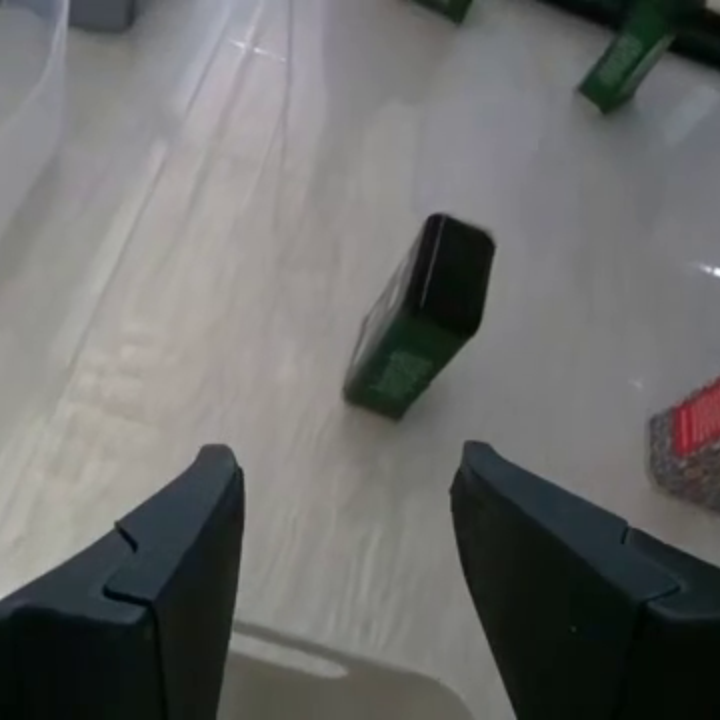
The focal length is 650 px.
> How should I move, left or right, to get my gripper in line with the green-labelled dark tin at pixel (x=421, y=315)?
right
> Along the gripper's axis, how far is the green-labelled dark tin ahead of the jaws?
14.8 centimeters
